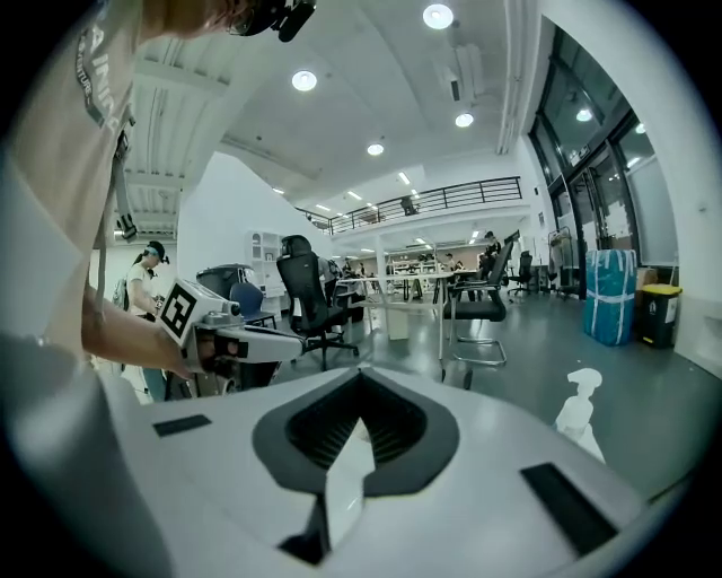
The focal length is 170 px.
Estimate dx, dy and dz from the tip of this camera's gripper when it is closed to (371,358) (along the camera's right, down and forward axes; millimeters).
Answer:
(99, 659, 1446)

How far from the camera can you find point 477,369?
3.651 ft

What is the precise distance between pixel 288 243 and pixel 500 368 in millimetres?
1996

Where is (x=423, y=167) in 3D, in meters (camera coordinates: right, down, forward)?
(2.408, -4.566, 5.712)

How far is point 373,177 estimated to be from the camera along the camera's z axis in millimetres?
6985

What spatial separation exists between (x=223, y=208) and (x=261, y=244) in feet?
3.412

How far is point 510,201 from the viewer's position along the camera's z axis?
3.880m

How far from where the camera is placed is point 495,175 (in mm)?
4216

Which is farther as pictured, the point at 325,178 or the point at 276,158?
the point at 325,178

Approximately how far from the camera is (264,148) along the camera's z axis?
4802mm

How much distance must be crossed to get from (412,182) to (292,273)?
754.3 cm

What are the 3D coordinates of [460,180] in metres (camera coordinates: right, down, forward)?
(3.478, -3.670, 4.971)

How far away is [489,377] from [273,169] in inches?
350.75

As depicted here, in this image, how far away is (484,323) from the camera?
2209 mm

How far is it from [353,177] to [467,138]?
493.7cm

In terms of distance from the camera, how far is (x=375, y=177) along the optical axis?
697.5 cm

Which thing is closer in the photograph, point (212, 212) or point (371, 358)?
point (371, 358)

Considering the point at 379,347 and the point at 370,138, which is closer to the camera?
the point at 379,347

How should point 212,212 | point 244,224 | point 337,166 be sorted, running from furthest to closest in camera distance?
point 337,166 → point 244,224 → point 212,212

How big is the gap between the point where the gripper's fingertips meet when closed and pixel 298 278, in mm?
1360

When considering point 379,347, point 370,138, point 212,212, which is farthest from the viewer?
point 370,138

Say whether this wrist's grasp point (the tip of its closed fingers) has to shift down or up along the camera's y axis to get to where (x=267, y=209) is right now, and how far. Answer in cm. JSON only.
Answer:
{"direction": "up", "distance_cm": 180.8}

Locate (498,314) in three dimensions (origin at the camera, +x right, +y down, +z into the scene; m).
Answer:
(1.034, 0.231, 1.087)

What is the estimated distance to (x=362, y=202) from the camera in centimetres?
890.2

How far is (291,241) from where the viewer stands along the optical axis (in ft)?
4.324

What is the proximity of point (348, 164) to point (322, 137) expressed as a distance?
1671 millimetres

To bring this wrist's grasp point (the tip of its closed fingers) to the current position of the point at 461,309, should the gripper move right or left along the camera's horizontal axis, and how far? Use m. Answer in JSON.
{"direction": "right", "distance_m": 0.822}
